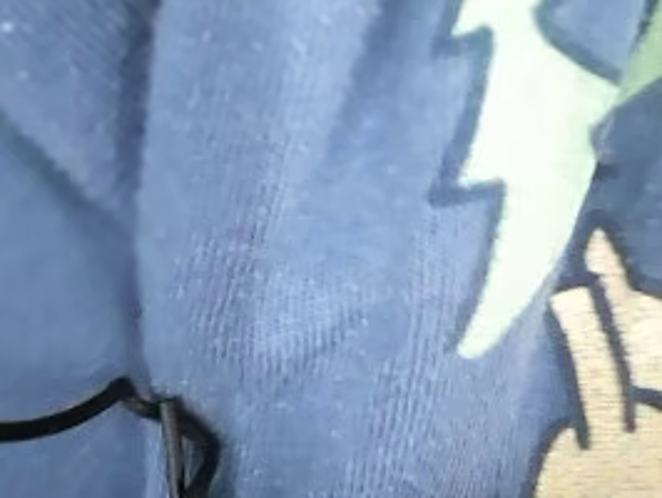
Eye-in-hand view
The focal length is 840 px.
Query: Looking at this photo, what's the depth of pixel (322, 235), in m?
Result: 0.089
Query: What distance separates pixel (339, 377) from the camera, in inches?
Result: 3.7
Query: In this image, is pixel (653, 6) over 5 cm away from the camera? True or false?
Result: true
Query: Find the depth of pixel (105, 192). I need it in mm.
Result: 92
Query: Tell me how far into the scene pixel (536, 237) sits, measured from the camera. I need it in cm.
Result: 9.0
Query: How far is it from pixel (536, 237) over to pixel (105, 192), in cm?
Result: 4.7
